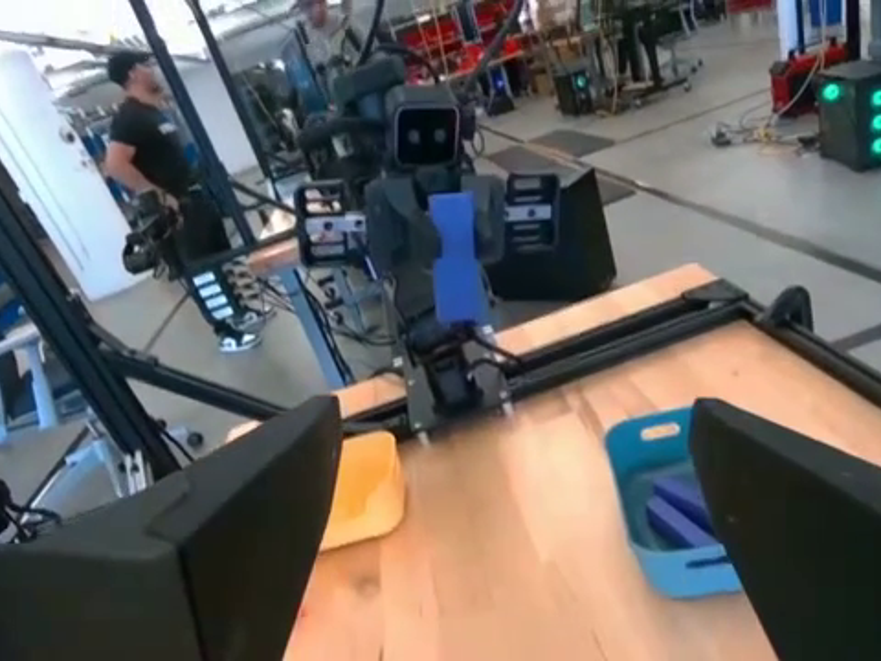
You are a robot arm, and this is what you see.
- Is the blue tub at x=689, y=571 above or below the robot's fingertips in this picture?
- below
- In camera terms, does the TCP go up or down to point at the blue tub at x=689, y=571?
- down
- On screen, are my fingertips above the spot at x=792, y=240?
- no
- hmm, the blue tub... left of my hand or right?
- right
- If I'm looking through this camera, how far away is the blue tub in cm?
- approximately 40.8 cm
